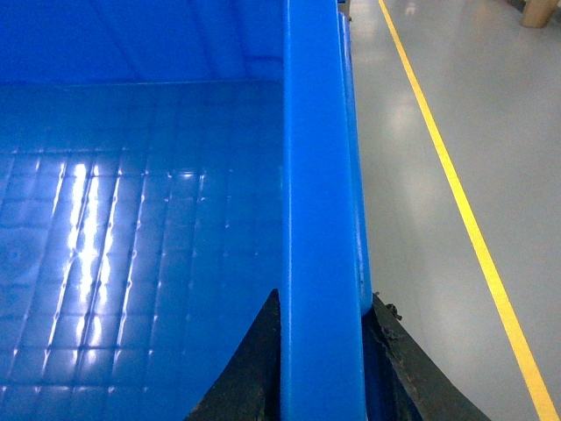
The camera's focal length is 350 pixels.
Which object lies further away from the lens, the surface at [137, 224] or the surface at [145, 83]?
The surface at [145, 83].
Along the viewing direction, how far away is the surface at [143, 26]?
0.237 metres.
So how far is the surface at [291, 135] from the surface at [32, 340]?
0.236 metres.
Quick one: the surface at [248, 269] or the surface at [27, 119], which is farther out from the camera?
The surface at [27, 119].
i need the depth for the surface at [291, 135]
0.083 metres.
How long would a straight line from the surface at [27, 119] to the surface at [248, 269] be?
0.228 metres.
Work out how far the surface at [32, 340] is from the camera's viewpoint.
0.223 metres.
